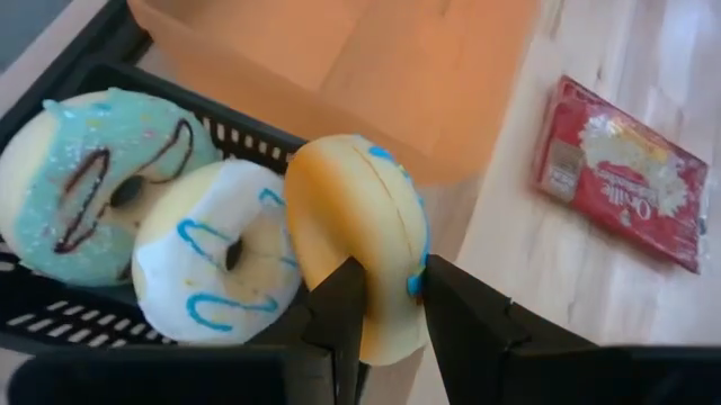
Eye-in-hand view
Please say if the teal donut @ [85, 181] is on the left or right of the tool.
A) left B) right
A)

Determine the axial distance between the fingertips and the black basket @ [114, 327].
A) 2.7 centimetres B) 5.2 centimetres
A)

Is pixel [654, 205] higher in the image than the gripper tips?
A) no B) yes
B)

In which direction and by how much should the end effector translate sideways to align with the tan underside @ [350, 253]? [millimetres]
13 millimetres left

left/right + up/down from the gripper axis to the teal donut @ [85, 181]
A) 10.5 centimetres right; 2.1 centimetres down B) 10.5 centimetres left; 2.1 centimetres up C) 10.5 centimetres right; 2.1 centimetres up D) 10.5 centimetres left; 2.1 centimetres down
B)

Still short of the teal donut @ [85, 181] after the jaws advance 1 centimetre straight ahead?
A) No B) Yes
B)

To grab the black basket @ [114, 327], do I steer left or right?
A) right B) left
B)

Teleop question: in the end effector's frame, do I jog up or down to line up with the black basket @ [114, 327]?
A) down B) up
A)

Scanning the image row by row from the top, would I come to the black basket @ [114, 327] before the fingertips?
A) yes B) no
B)

